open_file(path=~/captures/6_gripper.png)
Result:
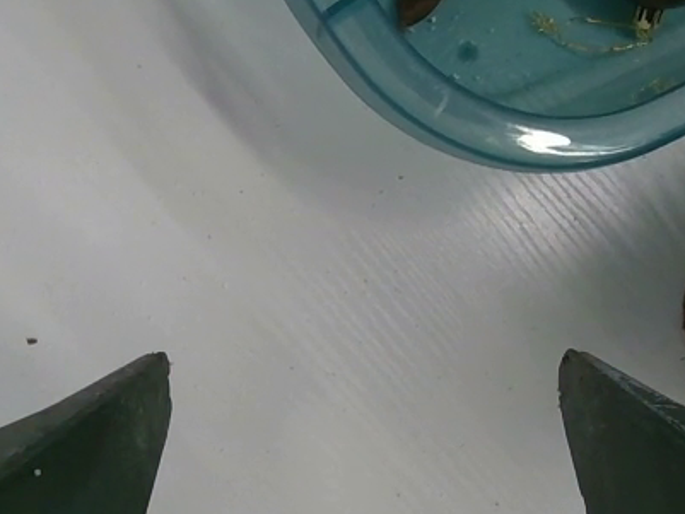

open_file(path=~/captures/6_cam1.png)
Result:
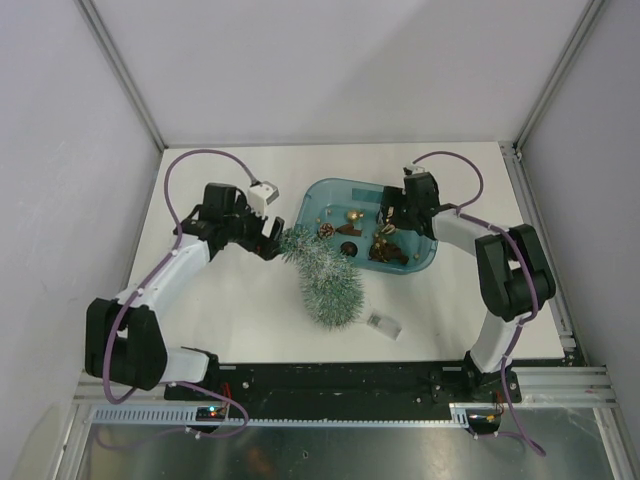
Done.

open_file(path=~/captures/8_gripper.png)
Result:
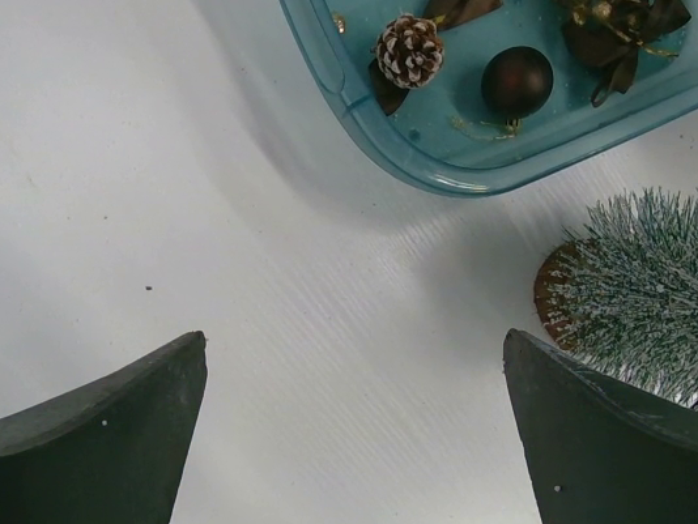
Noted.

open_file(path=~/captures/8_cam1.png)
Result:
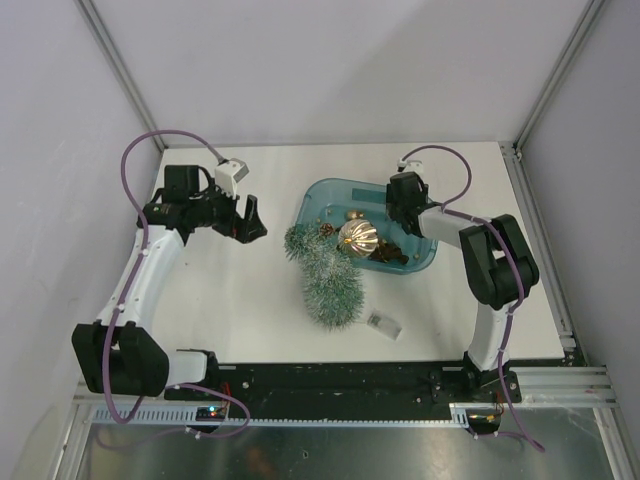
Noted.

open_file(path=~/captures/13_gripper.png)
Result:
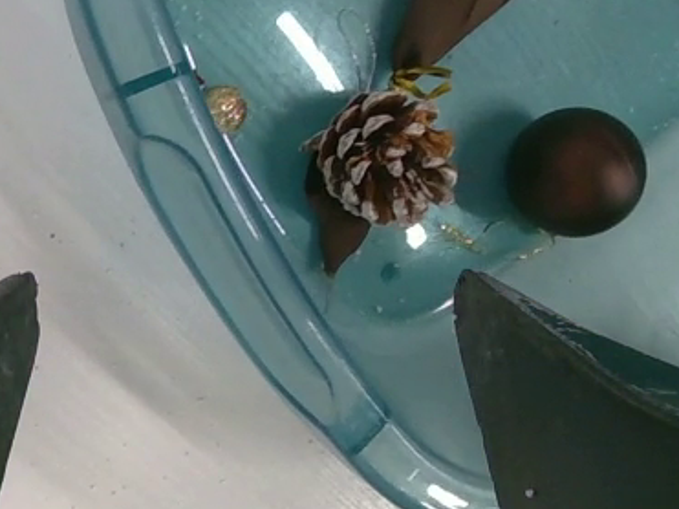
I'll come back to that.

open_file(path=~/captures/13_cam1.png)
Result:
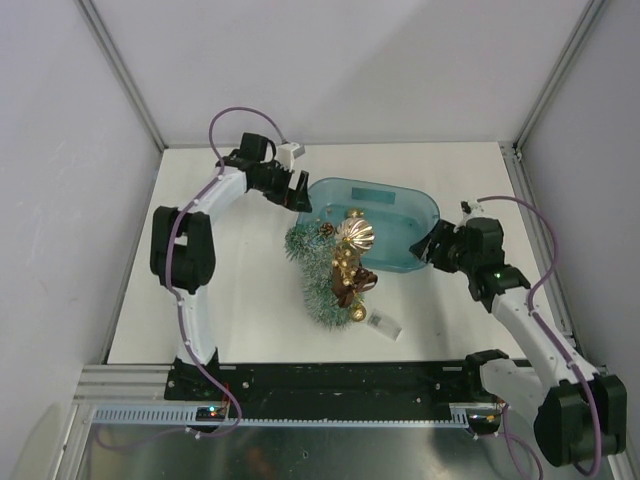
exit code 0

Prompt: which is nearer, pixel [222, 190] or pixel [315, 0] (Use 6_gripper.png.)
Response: Pixel [315, 0] sits closer.

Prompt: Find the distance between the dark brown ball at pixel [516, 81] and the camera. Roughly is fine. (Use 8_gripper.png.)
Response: Estimated at 34 cm.

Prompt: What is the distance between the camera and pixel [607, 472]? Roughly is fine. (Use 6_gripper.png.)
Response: Depth: 12 cm.

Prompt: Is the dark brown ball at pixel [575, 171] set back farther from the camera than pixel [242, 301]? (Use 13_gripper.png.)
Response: yes

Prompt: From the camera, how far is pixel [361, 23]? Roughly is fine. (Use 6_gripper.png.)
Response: About 19 cm.

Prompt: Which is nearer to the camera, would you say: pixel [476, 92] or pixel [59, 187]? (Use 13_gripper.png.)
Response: Pixel [59, 187] is closer to the camera.

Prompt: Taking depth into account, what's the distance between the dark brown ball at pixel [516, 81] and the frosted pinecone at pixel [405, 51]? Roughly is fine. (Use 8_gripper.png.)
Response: About 8 cm, straight-line.

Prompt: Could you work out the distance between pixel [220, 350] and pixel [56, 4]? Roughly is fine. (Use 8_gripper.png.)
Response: Looks like 24 cm.

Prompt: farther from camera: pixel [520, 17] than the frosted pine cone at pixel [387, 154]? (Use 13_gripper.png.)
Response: yes

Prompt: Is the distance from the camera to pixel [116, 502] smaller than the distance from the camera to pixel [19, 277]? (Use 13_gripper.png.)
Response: no

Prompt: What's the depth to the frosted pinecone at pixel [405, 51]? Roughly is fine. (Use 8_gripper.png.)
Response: 33 cm from the camera.

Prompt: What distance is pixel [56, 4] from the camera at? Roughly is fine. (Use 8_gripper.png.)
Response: The camera is 32 cm from pixel [56, 4].

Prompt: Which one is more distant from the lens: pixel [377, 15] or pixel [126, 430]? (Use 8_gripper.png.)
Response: Pixel [377, 15], by depth.

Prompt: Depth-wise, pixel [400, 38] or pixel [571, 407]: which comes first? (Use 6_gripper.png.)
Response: Looks like pixel [571, 407].

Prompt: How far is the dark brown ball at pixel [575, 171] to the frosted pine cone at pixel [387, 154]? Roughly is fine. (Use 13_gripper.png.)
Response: About 8 cm.

